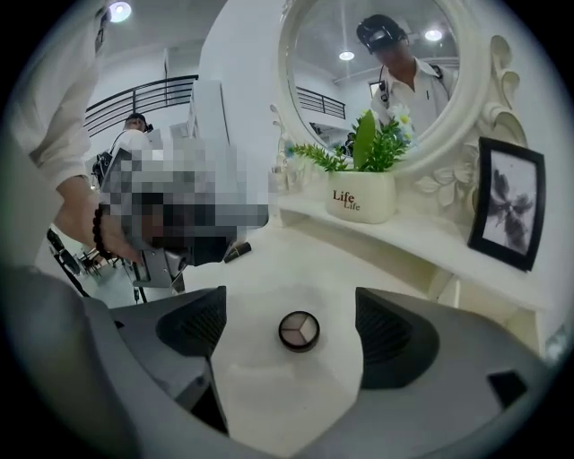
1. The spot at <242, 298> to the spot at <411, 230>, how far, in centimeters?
Straight line: 29.4 centimeters.
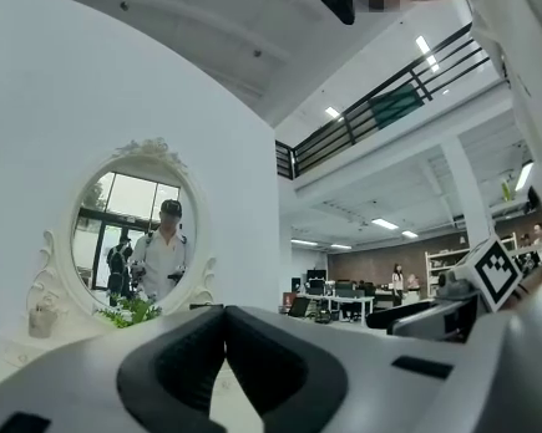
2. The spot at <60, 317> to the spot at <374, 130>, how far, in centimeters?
Straight line: 380.4 centimeters.
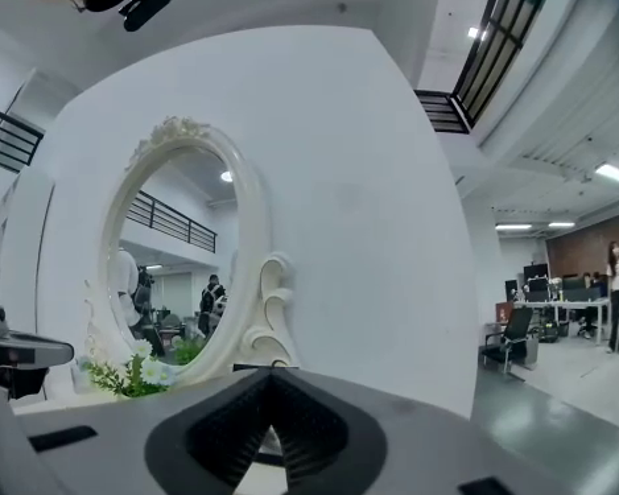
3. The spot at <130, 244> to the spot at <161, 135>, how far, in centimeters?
Straight line: 33.5 centimeters.
